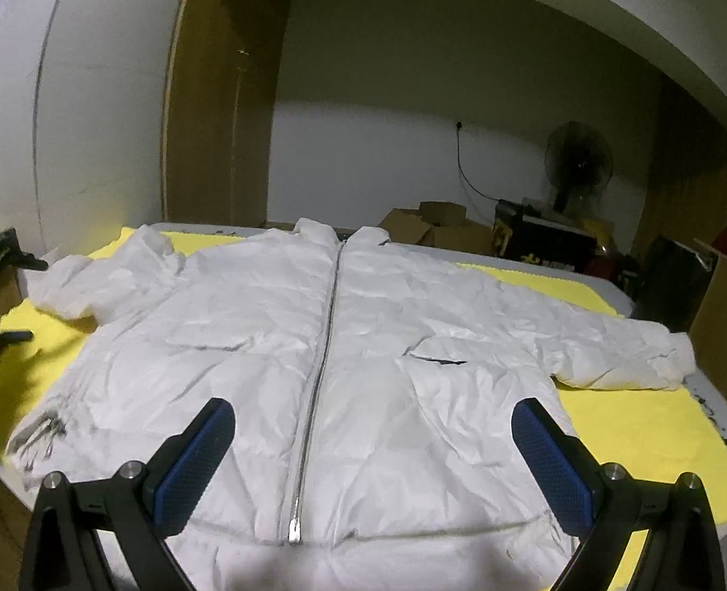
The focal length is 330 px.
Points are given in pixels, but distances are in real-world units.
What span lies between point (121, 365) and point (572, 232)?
2105 mm

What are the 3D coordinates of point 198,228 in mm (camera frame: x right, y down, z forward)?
(-448, -184, 815)

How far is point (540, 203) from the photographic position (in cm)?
206.5

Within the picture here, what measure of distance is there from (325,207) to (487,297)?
1.953 m

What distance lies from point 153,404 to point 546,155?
236.1cm

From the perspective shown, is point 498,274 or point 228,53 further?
point 228,53

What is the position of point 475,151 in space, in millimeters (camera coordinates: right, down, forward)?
(751, -987, 2024)

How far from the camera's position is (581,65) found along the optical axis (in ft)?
5.298

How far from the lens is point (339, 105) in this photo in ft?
6.480

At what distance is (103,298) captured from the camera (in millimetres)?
380

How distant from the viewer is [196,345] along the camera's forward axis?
12.56 inches

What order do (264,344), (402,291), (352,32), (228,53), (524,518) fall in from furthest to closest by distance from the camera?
(352,32) > (228,53) > (402,291) > (264,344) > (524,518)

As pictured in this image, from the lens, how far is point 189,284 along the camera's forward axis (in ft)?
1.549

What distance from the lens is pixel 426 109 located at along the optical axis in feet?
6.356

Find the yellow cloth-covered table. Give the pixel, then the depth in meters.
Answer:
(643, 424), 0.301 meters

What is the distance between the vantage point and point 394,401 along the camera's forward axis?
0.802 feet

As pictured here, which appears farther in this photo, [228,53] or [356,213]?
[356,213]

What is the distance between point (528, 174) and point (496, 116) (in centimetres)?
47.2
